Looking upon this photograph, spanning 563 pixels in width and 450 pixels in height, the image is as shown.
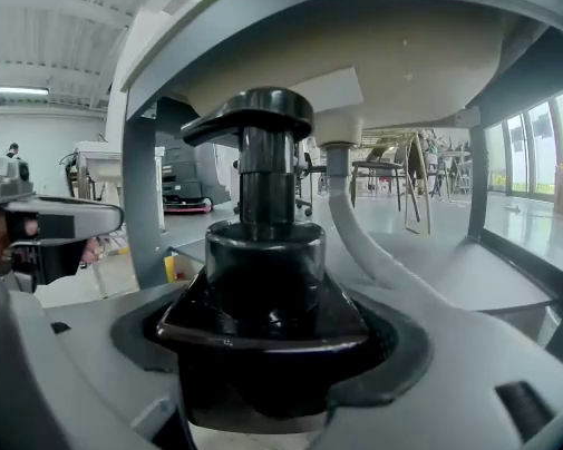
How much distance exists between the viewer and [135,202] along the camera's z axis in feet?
0.77

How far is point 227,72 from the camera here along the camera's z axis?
0.456 ft

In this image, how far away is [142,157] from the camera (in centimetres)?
23.1

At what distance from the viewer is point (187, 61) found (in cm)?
10.5

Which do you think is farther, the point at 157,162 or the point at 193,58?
the point at 157,162

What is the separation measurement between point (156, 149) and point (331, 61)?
1035 millimetres

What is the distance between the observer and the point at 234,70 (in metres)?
0.14

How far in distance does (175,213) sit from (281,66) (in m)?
1.48

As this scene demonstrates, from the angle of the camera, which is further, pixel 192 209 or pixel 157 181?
pixel 192 209

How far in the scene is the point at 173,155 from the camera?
1.21 metres

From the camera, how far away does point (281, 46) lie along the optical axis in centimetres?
10.6

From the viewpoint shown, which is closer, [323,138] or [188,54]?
[188,54]

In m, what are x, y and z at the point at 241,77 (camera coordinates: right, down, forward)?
(-0.043, -0.168, 0.145)

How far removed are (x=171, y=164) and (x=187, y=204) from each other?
0.40 m

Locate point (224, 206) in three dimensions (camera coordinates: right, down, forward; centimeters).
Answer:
(-60.5, -18.9, 172.2)

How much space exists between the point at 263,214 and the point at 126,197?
30.1 cm

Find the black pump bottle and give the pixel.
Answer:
[262, 236]

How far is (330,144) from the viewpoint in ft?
0.76
